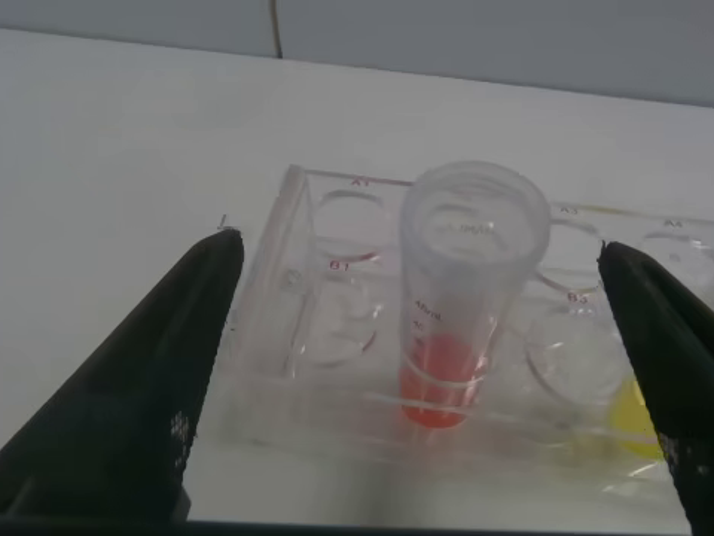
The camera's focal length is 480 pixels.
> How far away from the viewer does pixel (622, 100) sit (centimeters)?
31.8
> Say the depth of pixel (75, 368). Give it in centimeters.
21.2
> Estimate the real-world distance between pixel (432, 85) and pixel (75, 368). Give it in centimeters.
26.8
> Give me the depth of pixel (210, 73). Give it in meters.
0.341
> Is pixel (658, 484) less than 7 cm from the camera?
No.
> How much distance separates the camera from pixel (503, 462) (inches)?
7.2
